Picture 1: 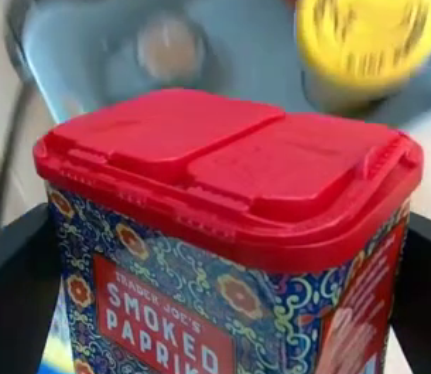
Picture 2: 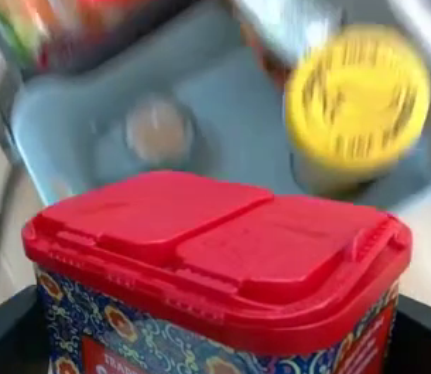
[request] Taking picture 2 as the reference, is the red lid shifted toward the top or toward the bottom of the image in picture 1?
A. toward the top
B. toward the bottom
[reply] A
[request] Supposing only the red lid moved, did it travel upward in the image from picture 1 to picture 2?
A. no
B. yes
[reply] A
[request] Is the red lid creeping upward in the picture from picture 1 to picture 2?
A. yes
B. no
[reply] B
